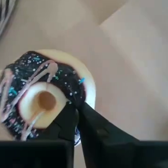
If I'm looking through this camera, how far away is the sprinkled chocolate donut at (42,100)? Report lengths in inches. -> 4 in or so.
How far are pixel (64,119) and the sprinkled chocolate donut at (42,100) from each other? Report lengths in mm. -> Approximately 47 mm.
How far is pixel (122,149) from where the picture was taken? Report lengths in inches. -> It's about 2 in away.
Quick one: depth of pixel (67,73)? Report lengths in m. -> About 0.11 m from the camera.
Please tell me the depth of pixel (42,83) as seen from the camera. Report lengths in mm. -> Close to 103 mm.
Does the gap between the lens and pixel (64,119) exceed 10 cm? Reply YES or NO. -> NO
